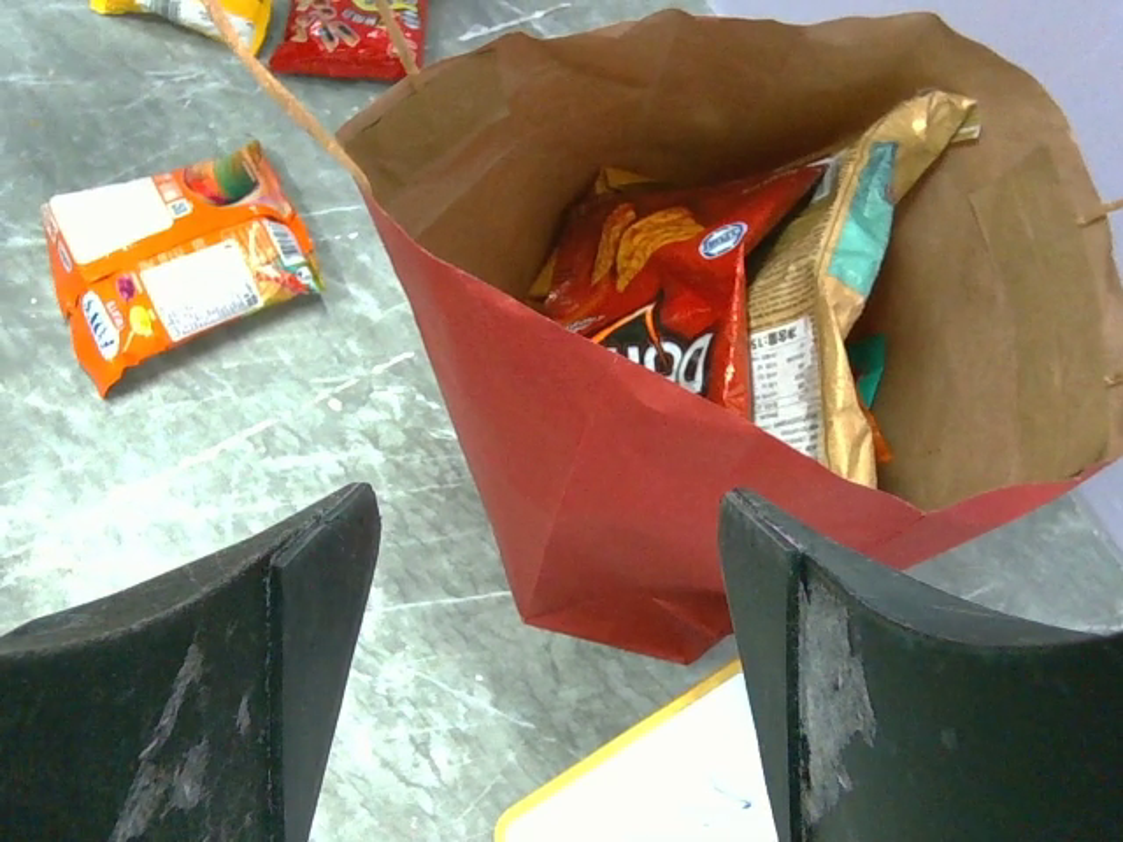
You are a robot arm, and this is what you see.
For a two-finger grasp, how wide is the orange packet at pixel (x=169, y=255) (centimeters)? That'd be about 15.8 centimeters.
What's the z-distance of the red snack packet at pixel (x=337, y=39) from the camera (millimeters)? It's 515 millimeters away.
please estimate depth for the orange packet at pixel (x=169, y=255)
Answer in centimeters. Maybe 44.0 centimeters.
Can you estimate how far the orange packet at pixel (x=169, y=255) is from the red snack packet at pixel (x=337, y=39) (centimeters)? Around 21.2 centimeters.
